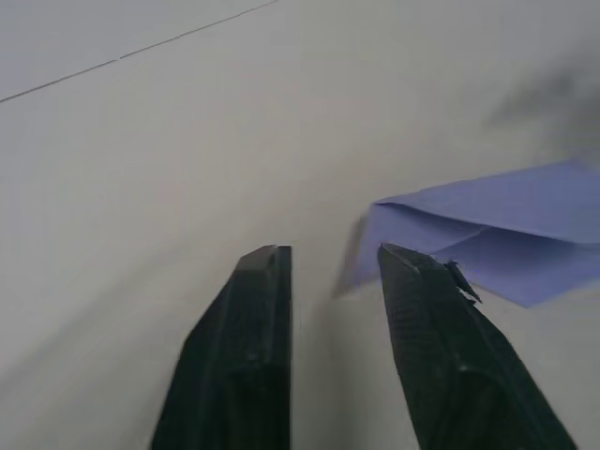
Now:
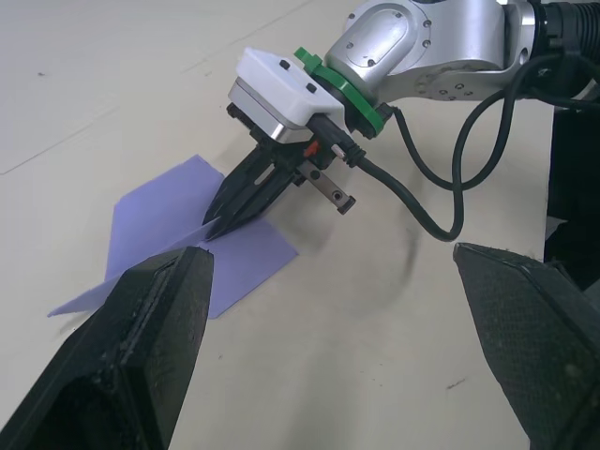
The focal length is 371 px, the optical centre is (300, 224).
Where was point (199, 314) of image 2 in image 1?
on the gripper
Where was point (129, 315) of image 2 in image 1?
on the gripper
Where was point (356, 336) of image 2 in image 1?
out of view
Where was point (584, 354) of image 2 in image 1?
on the gripper
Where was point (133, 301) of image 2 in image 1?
on the gripper
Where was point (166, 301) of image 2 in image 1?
on the gripper
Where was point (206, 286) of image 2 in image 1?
on the gripper
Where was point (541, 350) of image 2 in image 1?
on the gripper
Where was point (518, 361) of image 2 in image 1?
on the gripper
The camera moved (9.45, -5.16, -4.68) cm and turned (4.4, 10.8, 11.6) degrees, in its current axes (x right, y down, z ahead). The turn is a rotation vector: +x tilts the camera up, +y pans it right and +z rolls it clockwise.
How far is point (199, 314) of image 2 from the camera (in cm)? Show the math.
In image 1: it moves with the camera, so can't triangulate
Depth by eye ~ 8.7 cm
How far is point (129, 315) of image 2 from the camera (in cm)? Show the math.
In image 1: it moves with the camera, so can't triangulate
Depth by eye ~ 6.2 cm
